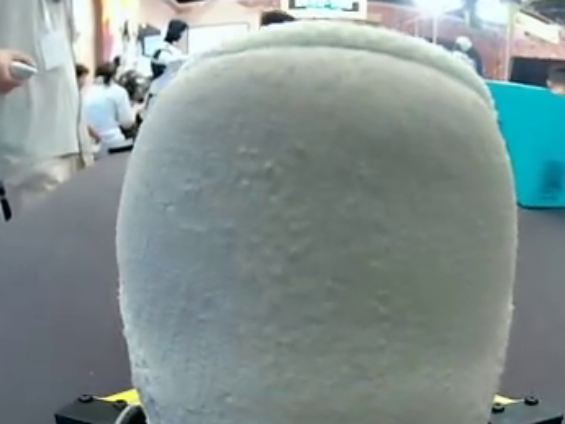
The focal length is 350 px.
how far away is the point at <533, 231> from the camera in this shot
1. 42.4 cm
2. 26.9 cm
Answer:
2. 26.9 cm
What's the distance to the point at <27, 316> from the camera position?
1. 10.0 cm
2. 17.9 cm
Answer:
2. 17.9 cm
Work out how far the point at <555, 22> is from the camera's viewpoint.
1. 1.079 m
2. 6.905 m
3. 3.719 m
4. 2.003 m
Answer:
3. 3.719 m
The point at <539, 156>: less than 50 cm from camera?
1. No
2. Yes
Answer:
2. Yes
